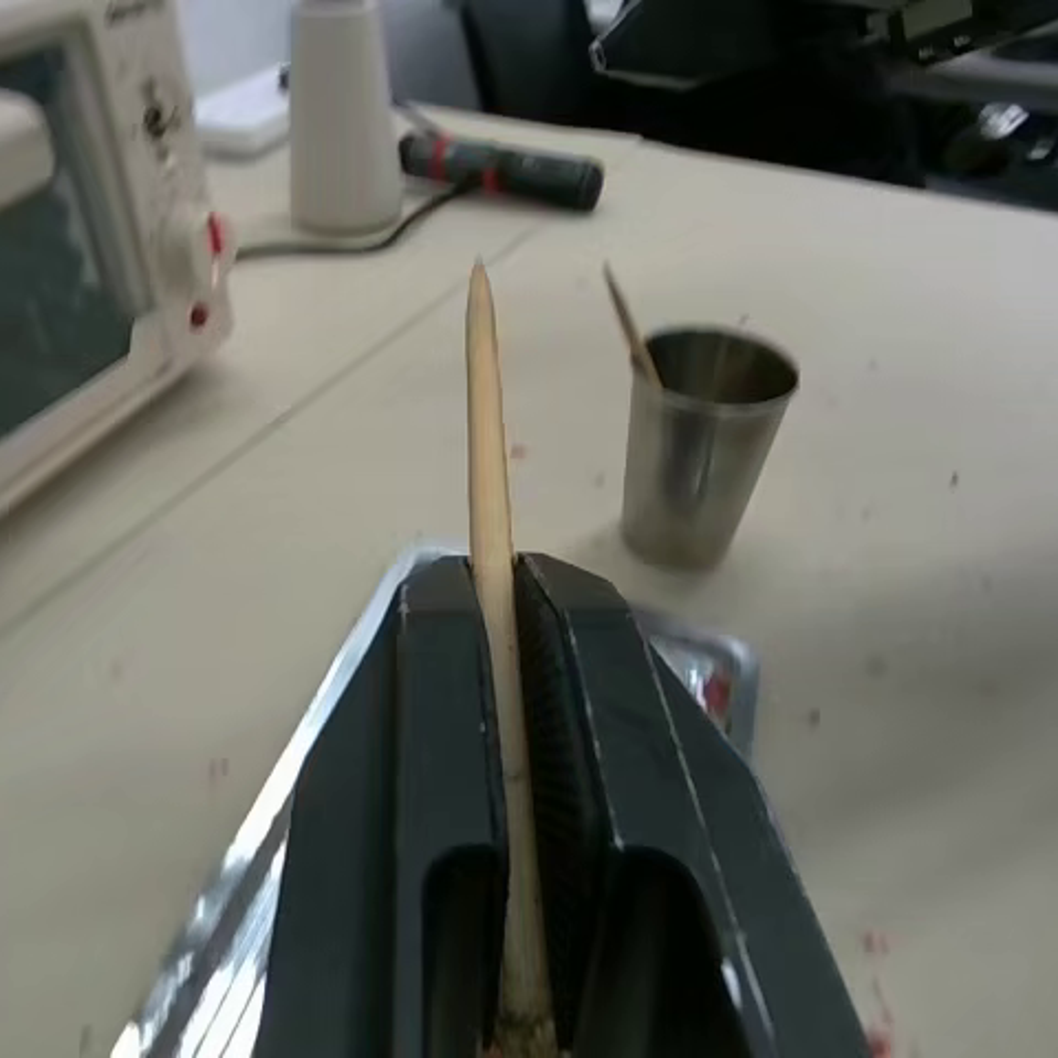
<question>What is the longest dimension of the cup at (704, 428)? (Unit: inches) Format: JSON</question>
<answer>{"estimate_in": 3.7}</answer>
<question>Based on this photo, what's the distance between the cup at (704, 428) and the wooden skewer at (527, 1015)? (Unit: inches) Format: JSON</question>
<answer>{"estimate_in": 10.4}</answer>
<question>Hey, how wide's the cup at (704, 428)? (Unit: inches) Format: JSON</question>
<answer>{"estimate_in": 2.0}</answer>
